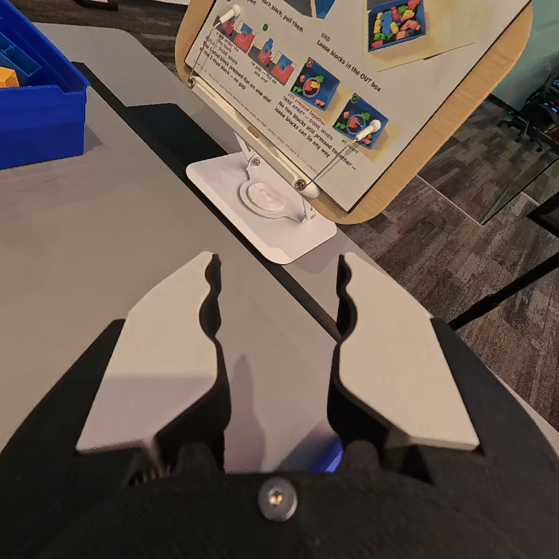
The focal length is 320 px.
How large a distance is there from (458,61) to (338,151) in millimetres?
119

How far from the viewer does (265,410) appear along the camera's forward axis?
0.331 metres

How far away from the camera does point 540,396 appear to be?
153.5 centimetres

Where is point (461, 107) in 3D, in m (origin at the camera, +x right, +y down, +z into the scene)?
(0.156, -0.148, 0.272)

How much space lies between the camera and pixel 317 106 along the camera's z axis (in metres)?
0.329

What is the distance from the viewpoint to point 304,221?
51.6 centimetres

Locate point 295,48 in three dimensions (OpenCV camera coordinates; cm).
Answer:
(1.7, -24.1, 33.0)

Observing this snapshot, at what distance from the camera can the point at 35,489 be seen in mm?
56

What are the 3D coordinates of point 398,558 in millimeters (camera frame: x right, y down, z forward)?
(16, 38, 45)

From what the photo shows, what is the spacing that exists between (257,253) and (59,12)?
279.2 centimetres

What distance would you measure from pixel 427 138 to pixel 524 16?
0.337 feet

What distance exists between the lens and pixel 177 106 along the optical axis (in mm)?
596

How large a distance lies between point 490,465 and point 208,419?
0.055m

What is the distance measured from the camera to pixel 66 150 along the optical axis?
1.383 feet

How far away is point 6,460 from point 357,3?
1.281 feet

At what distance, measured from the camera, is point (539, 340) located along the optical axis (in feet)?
5.945

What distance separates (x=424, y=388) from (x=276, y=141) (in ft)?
1.096

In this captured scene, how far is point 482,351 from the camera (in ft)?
5.177
